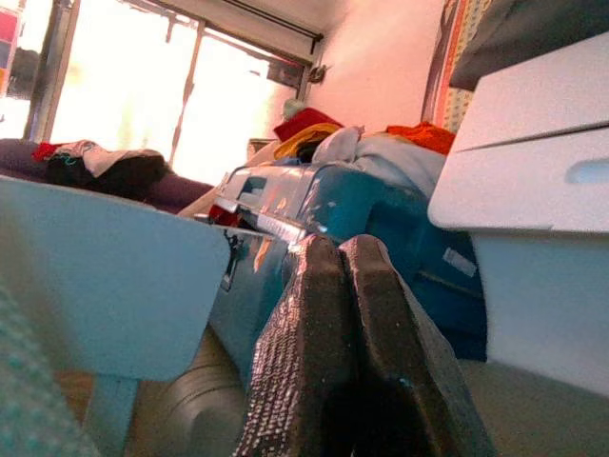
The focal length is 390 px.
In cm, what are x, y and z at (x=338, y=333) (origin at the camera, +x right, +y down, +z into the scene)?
(0.5, 1.8, 6.2)

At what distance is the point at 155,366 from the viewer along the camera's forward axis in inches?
17.69

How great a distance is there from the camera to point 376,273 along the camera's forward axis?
7.4cm

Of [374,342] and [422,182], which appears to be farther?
[422,182]

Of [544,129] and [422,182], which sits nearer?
[544,129]

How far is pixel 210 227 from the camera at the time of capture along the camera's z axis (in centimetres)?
48.3

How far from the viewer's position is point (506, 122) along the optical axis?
412mm

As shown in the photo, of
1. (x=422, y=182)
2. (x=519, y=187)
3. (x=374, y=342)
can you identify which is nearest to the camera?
(x=374, y=342)

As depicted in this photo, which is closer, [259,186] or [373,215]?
[373,215]

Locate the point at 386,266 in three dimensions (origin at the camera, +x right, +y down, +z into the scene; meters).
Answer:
(0.017, 0.008, 0.079)

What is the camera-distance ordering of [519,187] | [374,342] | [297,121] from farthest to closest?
1. [297,121]
2. [519,187]
3. [374,342]

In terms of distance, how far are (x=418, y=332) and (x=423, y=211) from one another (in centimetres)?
43.5

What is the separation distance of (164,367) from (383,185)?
339 mm

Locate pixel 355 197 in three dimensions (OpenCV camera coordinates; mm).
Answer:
(56, -32, 434)

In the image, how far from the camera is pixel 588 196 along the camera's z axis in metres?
0.309

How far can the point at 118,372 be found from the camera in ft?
1.450

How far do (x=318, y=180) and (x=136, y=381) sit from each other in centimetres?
31.8

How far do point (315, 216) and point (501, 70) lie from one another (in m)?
0.292

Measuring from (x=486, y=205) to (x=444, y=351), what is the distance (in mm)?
363

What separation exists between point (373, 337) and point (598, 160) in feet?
1.139

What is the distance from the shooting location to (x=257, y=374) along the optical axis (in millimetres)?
61

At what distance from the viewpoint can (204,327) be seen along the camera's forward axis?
0.461m

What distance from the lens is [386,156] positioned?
22.52 inches
